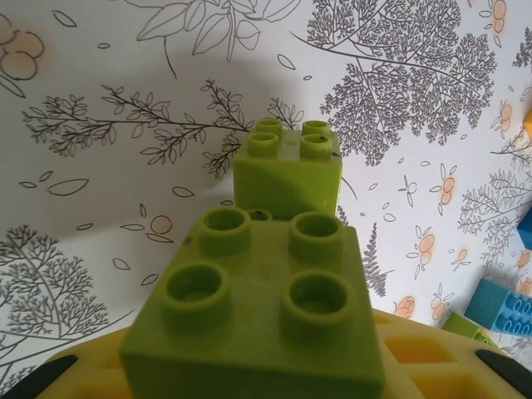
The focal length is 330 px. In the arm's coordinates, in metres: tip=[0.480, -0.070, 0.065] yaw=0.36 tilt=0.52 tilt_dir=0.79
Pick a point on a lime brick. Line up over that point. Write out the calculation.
Lime brick: at (258, 325)
Going straight down, the gripper lands at: (222, 260)
Gap right in the picture ≈ -0.020 m (measured in the arm's xy plane; from this camera angle, the point appears right of the landing spot)
Gap up in the picture ≈ 0.024 m (measured in the arm's xy plane; from this camera angle, the point appears below the landing spot)
Picture right, in the arm's axes = (cos(yaw), sin(yaw)) = (cos(0.36), sin(0.36)) = (0.936, 0.352)
Picture up, in the arm's axes = (-sin(yaw), cos(yaw)) = (-0.352, 0.936)
Move = gap right * picture right + gap up * picture up = -0.020 * (0.936, 0.352) + 0.024 * (-0.352, 0.936) = (-0.027, 0.015) m
Goal = tip + move = (0.480, -0.070) + (-0.027, 0.015) = (0.453, -0.055) m
Distance to move = sqrt((-0.027)^2 + 0.015^2) = 0.031 m
Lined up before the move (within 0.02 m)? 0.031 >= 0.02, so no
